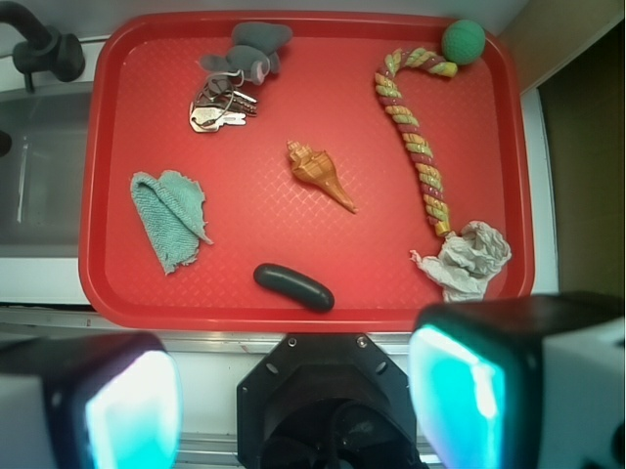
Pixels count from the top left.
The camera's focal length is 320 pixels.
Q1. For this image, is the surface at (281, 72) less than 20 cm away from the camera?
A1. nope

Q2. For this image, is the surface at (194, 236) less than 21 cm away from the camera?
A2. nope

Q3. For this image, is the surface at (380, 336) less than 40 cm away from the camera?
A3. yep

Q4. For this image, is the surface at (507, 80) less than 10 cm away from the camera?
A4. nope

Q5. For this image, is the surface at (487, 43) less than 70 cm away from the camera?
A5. yep

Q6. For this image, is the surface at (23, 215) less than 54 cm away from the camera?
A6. yep

